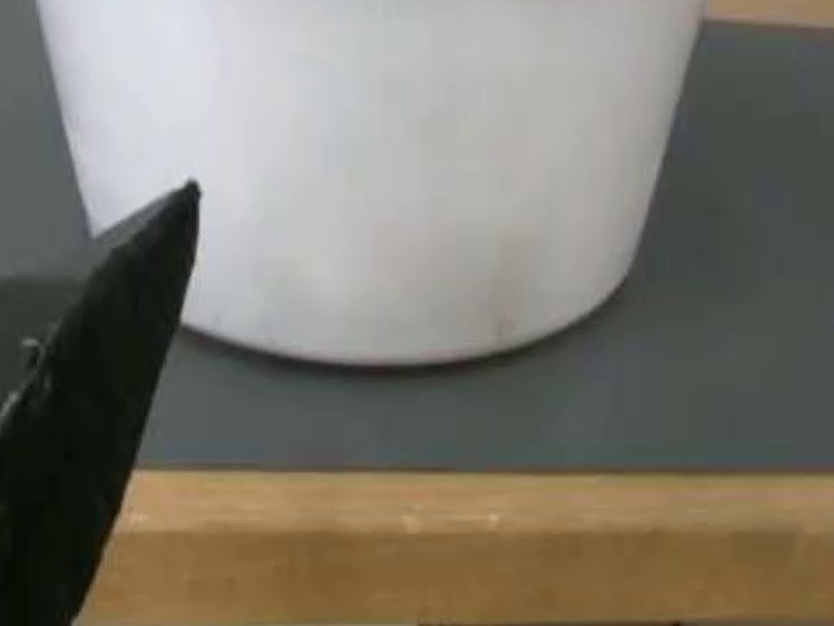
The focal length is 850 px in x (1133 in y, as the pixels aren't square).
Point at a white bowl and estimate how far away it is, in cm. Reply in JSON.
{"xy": [406, 39], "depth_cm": 19.6}
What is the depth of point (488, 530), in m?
0.198
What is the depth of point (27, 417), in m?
0.086
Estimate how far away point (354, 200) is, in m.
0.214
